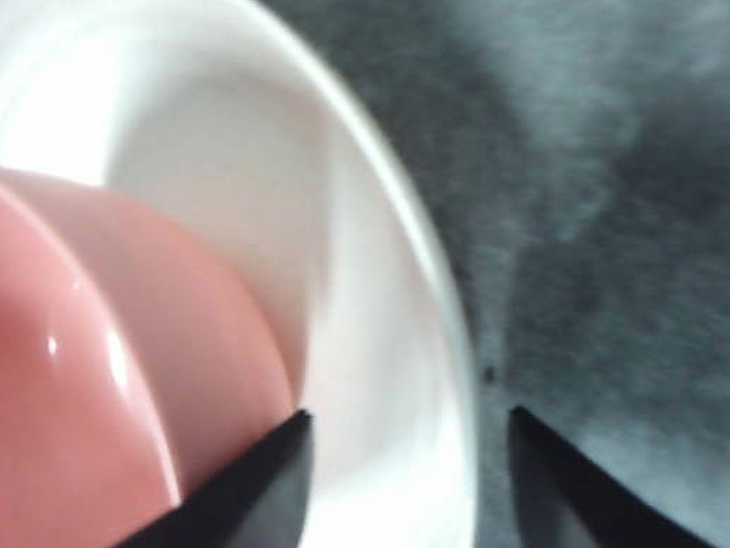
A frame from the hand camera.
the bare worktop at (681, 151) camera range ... 11 centimetres
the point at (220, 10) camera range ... 13 centimetres
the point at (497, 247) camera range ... 13 centimetres
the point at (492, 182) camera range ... 13 centimetres
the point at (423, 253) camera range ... 12 centimetres
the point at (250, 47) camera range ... 14 centimetres
